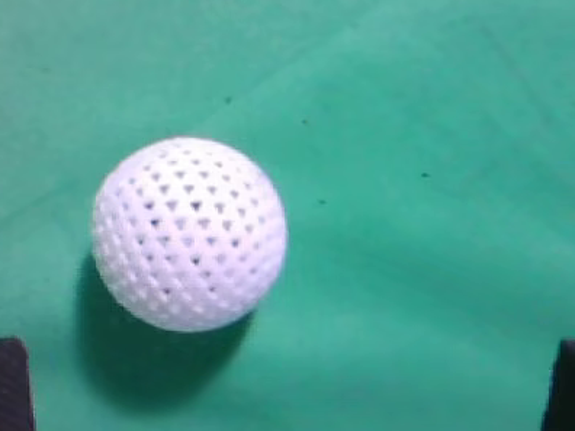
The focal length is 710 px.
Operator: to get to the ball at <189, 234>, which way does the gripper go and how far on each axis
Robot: 0.8 inches to the left, 0.9 inches up and 0.7 inches forward.
